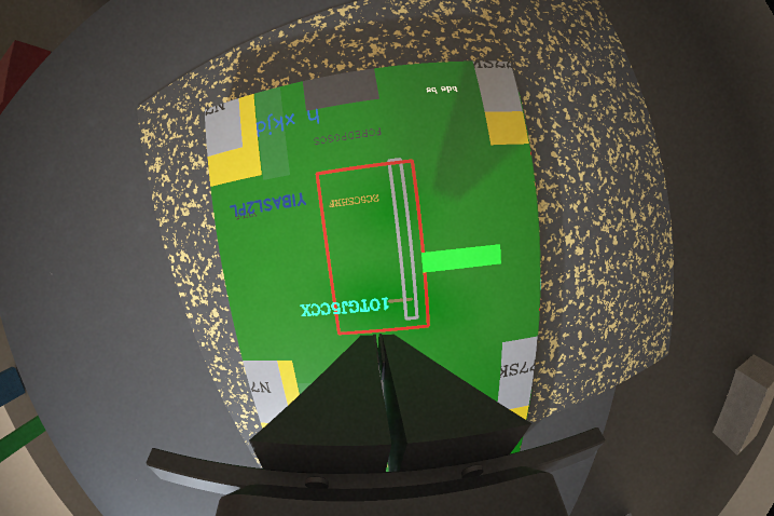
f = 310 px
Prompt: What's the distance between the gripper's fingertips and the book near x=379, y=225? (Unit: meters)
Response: It measures 0.049 m.

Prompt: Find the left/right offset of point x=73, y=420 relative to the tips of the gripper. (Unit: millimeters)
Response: That's 327 mm to the left.

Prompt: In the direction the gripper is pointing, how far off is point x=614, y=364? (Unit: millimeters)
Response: Around 7 mm to go.

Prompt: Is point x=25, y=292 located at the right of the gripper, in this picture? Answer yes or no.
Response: No

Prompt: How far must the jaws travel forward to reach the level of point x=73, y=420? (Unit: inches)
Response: 1.3 in along the approach axis.

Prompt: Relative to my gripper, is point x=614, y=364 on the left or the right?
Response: I'd say right.

